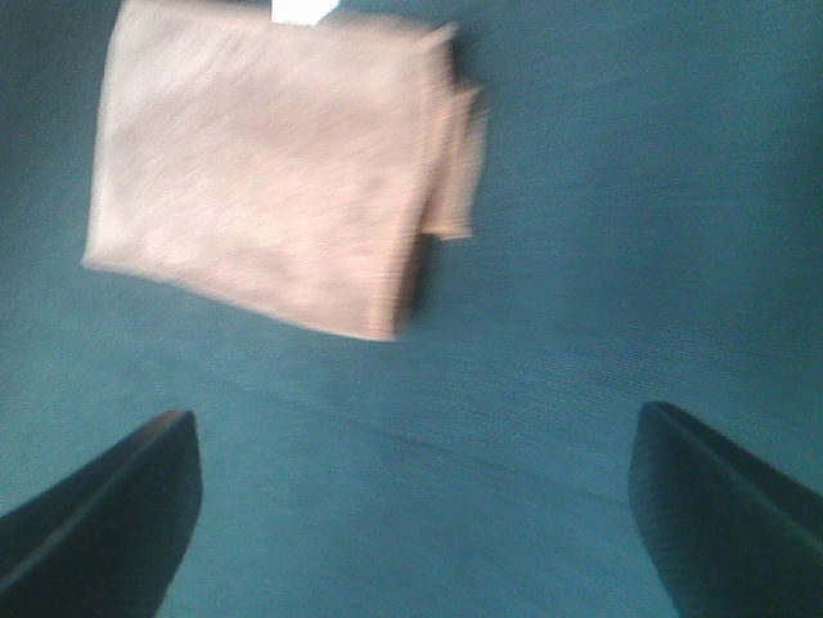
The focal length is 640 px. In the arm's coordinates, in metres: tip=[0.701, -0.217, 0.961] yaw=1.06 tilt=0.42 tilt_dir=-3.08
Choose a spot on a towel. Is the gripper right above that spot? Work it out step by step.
Towel: at (269, 162)
Going straight down, the gripper lands at: (493, 350)
Offset right in the picture ≈ -0.106 m
Offset up in the picture ≈ 0.087 m
Picture right, in the arm's axes = (cos(yaw), sin(yaw)) = (cos(1.06), sin(1.06)) = (0.489, 0.872)
Picture up, in the arm's axes = (-sin(yaw), cos(yaw)) = (-0.872, 0.489)
Move = offset right × picture right + offset up × picture up = -0.106 × (0.489, 0.872) + 0.087 × (-0.872, 0.489) = (-0.128, -0.050) m
New position = tip + move = (0.701, -0.217) + (-0.128, -0.050) = (0.573, -0.267) m
Length of the move = √((-0.128)² + (-0.050)²) = 0.137 m
Lined up (within 0.02 m)? 0.137 ≥ 0.02, so no
